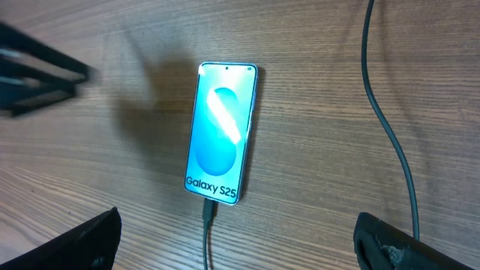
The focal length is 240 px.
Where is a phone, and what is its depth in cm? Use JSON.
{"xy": [223, 105], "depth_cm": 26.1}
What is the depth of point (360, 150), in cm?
21.2
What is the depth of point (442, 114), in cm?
18.9
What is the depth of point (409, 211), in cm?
19.7
